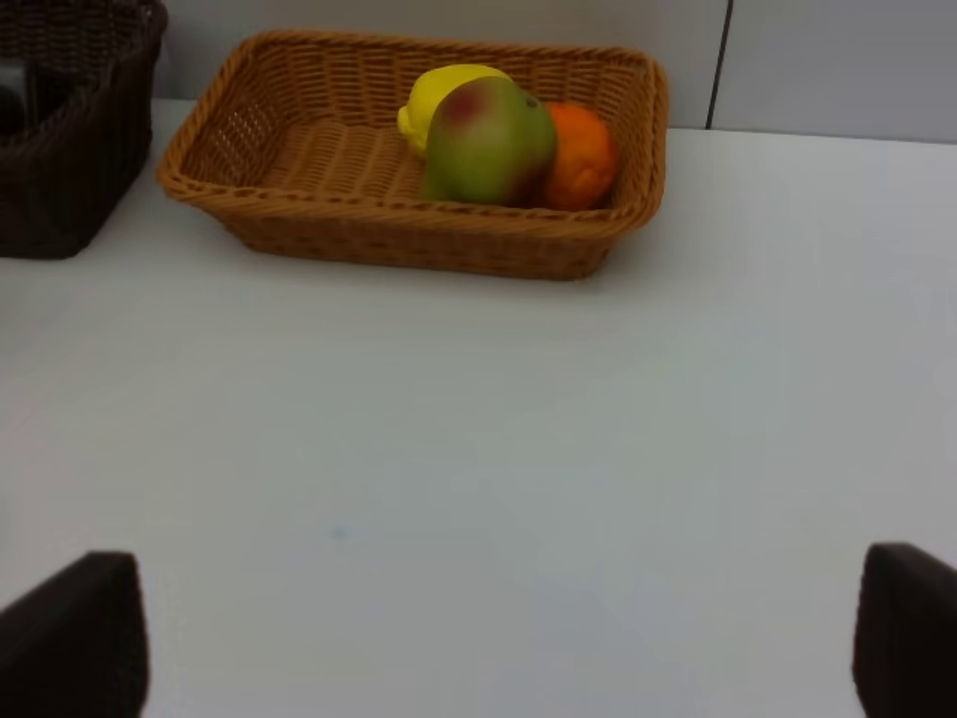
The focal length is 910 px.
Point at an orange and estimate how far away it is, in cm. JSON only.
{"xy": [576, 151], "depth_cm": 56.4}
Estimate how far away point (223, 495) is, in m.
0.466
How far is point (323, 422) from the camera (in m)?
0.498
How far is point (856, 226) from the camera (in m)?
0.607
